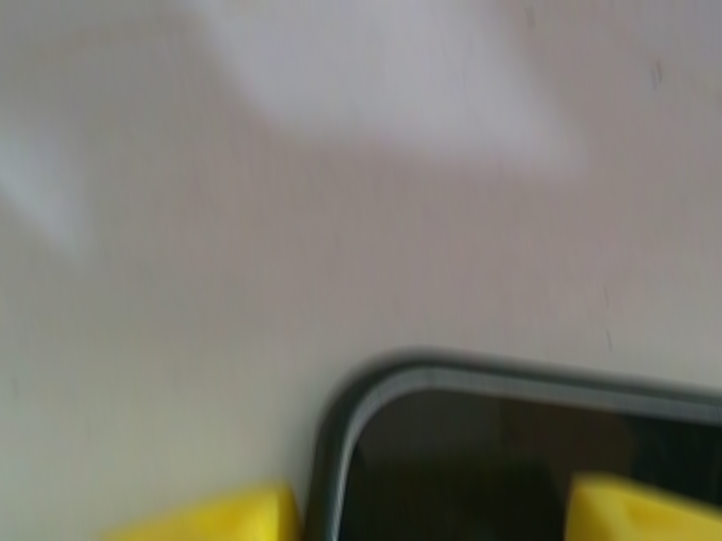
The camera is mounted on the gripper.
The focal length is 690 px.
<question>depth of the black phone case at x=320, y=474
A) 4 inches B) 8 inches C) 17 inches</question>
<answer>A</answer>
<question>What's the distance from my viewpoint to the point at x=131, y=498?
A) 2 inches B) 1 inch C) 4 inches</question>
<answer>C</answer>
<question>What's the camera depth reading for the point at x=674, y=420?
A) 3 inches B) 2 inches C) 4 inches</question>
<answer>C</answer>
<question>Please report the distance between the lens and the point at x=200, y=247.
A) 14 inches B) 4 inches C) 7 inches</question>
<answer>B</answer>
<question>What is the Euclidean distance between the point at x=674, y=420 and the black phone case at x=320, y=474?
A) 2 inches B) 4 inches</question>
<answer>A</answer>
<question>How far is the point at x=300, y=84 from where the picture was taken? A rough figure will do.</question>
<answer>4 inches.</answer>
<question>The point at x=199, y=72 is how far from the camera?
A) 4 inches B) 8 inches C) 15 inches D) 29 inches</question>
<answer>A</answer>
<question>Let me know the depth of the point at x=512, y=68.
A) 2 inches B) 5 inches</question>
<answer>B</answer>
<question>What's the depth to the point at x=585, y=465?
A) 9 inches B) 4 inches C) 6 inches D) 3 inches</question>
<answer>B</answer>
